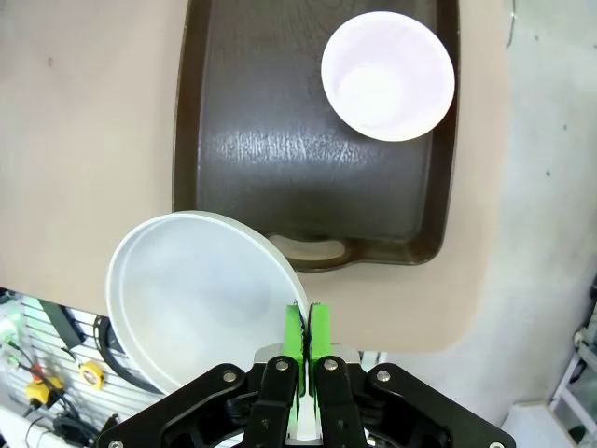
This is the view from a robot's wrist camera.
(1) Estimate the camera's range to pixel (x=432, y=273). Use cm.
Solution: 37.2 cm
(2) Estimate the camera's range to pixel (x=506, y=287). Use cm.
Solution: 135.4 cm
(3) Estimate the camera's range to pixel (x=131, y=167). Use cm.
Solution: 35.9 cm
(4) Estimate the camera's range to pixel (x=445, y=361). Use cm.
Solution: 146.9 cm
